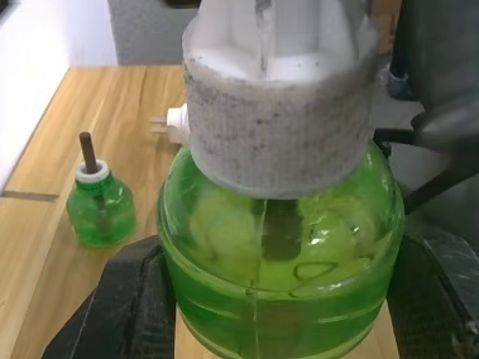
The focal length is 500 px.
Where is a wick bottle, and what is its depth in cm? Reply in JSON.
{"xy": [100, 204], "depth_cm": 32.7}
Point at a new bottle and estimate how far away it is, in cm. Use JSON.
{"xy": [276, 271], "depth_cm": 7.6}
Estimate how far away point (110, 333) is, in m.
0.068
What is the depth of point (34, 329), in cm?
29.5
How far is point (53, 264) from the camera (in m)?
0.334
